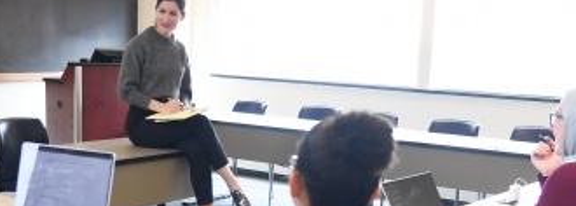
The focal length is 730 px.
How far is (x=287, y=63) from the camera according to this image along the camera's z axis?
22.9 ft

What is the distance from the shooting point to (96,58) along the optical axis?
557 centimetres

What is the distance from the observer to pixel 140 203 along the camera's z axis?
3752 millimetres

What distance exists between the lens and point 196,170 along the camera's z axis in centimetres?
397

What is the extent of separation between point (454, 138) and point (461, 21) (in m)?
1.66

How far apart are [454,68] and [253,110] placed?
1668mm

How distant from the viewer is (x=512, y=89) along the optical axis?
18.9 feet

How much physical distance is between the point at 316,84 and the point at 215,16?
1406mm

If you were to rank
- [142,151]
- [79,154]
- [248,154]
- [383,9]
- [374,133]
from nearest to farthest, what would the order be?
[374,133] → [79,154] → [142,151] → [248,154] → [383,9]

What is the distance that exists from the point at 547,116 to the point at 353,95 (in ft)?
5.46

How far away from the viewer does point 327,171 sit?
4.31ft

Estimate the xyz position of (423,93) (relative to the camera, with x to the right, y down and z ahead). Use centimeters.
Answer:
(111, -8, 612)

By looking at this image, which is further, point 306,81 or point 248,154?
point 306,81

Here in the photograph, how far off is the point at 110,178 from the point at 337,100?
4.43m

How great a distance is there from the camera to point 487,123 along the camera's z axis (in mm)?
5802

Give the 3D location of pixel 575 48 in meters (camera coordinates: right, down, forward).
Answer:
(2.10, -0.40, 5.51)

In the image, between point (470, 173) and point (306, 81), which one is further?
point (306, 81)

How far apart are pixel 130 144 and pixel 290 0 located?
3.15m

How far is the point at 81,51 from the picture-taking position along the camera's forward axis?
670 centimetres

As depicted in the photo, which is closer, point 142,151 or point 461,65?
point 142,151

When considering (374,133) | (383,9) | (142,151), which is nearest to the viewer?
(374,133)

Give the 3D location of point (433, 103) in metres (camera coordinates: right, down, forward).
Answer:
(1.19, 0.01, 6.07)

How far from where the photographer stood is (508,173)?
4.15 m
